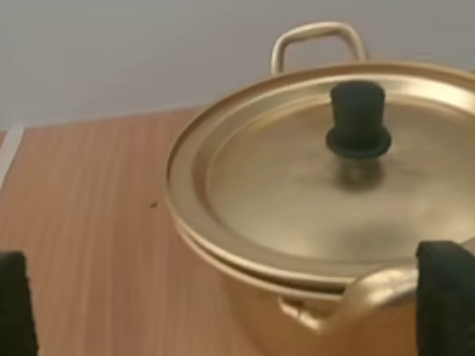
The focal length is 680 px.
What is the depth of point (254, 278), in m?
0.241
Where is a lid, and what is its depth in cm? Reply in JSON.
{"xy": [315, 175], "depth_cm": 28.0}
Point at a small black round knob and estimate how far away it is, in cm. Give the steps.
Pixel: (357, 138)
Edge pixels: (358, 81), (358, 157)
Size in the image = 157 - 81 = 76 px
Real size ≈ 3.2 cm
Distance from the camera = focal length × real size / size in the image = 680 × 3.2 / 76 = 28.6 cm
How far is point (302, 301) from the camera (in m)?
0.235
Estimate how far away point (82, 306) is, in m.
0.332
